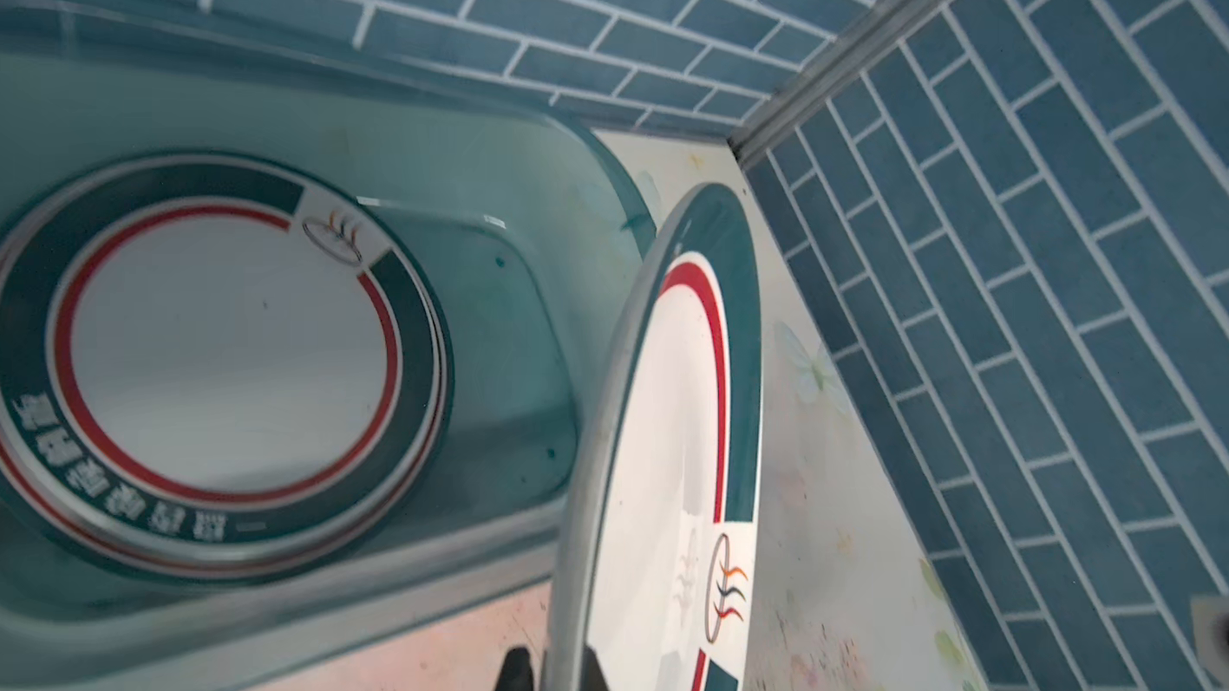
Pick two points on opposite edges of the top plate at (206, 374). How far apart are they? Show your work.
Physical span ≈ 18.5 cm
Opposite edges: (205, 154), (205, 579)
Span in the image = 579 − 154 = 425 px
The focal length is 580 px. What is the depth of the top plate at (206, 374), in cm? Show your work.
Depth = focal length × physical span / span in the image = 580 × 18.5 / 425 = 25.2 cm
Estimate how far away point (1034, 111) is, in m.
0.52
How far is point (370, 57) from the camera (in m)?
0.41
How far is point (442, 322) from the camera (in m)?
0.33
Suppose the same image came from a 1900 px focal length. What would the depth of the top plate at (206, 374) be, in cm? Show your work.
Depth = focal length × physical span / span in the image = 1900 × 18.5 / 425 = 82.7 cm
